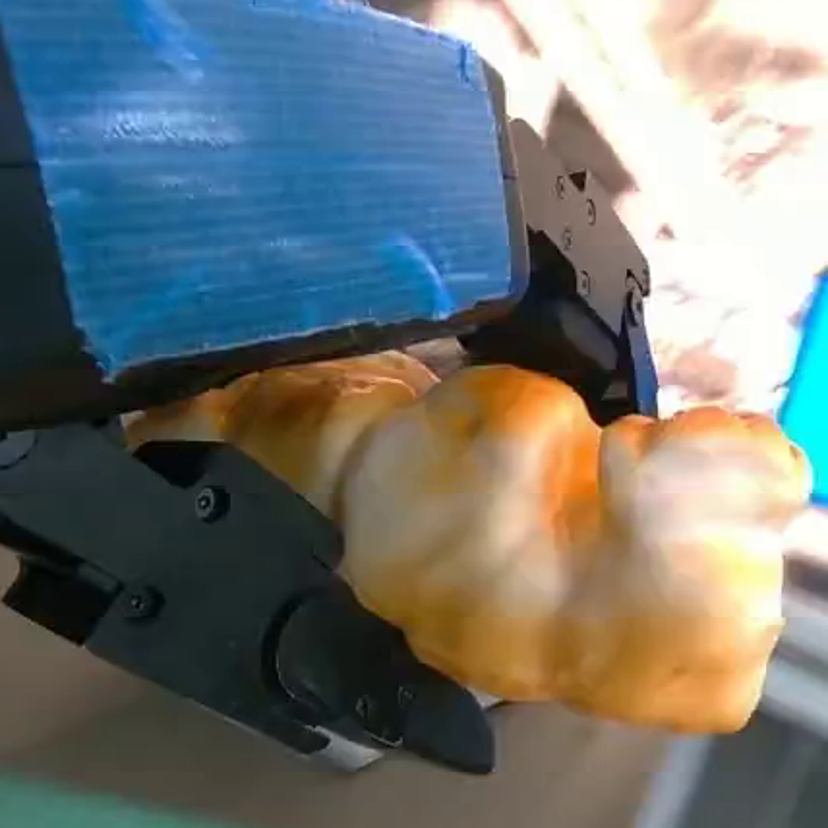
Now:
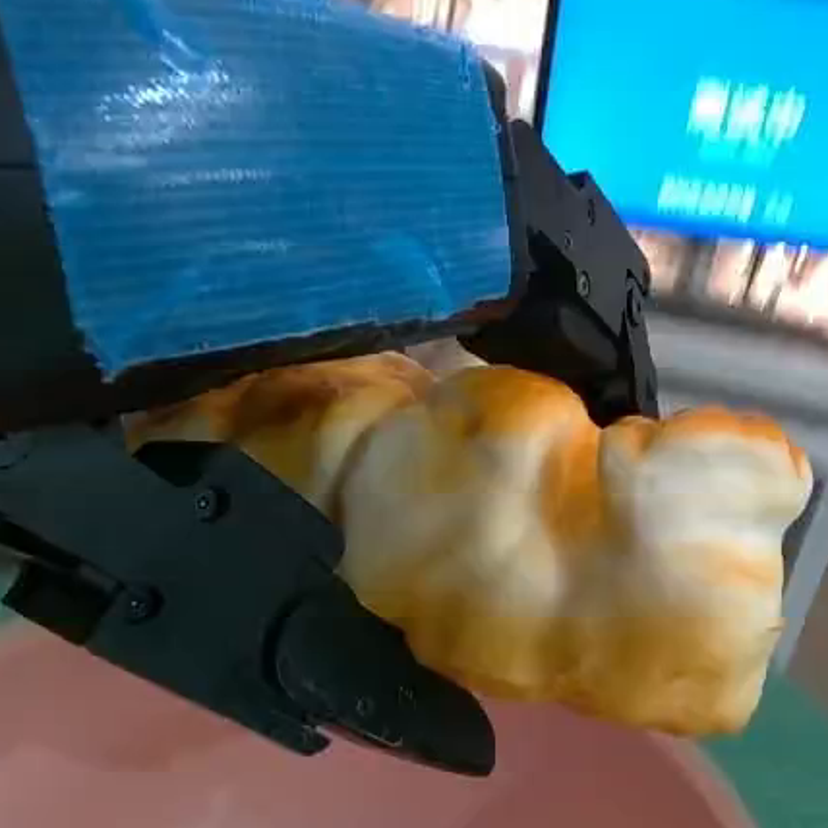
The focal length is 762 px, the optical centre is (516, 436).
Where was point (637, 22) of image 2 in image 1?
out of view
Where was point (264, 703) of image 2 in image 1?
on the gripper
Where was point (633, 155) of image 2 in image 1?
out of view
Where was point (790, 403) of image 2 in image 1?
out of view
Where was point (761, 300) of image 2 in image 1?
out of view
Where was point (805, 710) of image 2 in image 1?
out of view
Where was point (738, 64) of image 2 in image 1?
out of view
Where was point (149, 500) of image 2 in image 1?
on the gripper
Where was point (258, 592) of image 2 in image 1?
on the gripper
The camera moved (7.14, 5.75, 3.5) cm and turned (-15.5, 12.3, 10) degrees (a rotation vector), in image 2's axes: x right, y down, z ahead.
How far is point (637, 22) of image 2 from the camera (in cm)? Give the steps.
Match in image 1: out of view, so can't triangulate
Depth ≈ 105.7 cm
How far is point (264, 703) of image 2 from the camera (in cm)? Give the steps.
Match in image 1: it moves with the camera, so can't triangulate
Depth ≈ 8.4 cm
